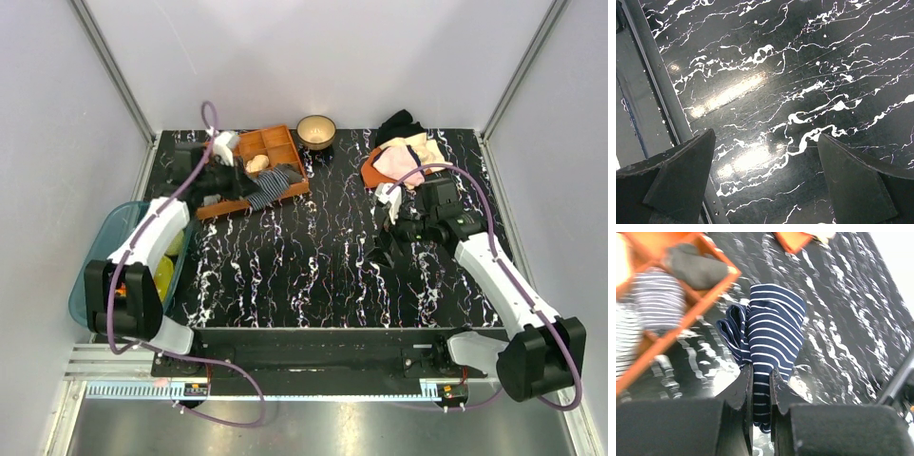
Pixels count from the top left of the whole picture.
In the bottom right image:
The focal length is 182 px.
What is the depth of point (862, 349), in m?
0.507
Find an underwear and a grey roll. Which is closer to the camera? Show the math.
Underwear: at (774, 325), depth ≈ 13.9 cm
Grey roll: at (692, 264), depth ≈ 27.2 cm
Compare the depths: 13.9 < 27.2
Answer: underwear
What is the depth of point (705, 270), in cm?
28.3
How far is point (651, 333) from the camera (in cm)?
24.3
